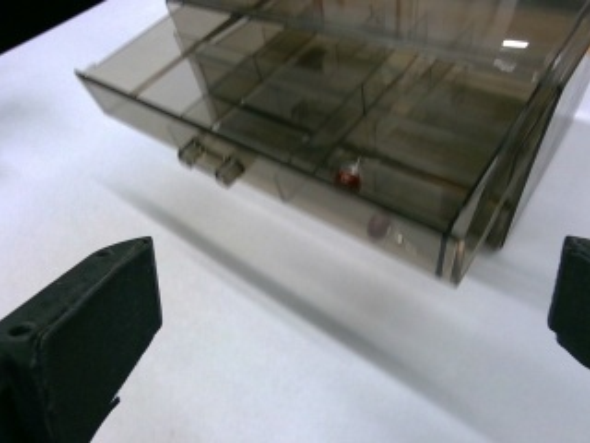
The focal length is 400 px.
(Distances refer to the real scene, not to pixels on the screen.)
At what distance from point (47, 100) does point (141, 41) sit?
0.801 feet

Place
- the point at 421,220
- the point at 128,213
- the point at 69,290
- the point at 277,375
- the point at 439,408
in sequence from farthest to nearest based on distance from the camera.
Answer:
1. the point at 128,213
2. the point at 277,375
3. the point at 439,408
4. the point at 421,220
5. the point at 69,290

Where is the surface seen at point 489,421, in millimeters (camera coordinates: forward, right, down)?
(167, 84, 86)

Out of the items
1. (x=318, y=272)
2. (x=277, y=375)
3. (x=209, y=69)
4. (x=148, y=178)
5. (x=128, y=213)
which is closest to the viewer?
(x=277, y=375)

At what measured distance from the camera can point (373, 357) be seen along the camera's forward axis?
0.637ft

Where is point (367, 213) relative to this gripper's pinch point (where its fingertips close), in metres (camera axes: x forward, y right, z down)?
(0.025, 0.010, -0.009)

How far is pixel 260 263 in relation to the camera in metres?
0.24

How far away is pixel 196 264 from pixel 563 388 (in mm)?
202

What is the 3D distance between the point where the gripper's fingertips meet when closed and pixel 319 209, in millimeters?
48

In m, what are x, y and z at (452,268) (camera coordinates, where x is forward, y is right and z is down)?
(0.129, 0.052, 0.015)

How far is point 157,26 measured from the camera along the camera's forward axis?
0.25 metres

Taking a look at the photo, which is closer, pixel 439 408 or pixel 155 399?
pixel 439 408

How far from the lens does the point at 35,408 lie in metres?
0.06

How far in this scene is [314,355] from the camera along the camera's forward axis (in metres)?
0.20

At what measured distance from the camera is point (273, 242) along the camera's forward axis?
252 mm

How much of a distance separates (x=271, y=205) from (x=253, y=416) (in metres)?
0.13

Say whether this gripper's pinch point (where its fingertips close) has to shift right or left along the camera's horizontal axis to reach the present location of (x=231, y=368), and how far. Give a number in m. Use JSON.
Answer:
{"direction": "left", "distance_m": 0.047}

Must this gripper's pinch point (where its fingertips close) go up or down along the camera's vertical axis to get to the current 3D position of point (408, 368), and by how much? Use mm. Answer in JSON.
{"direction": "down", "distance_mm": 63}

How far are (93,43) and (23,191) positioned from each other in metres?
0.26

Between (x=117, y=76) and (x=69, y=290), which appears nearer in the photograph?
(x=69, y=290)

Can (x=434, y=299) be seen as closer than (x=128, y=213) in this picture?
Yes

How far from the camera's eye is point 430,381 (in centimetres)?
18.2

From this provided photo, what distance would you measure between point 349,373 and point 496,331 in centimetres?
7.5

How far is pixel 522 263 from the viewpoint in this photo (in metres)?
0.21

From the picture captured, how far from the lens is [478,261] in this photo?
21.6 centimetres

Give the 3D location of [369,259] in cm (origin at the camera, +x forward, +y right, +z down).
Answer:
(23.0, 4.4, 2.2)

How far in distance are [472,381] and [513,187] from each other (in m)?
0.09
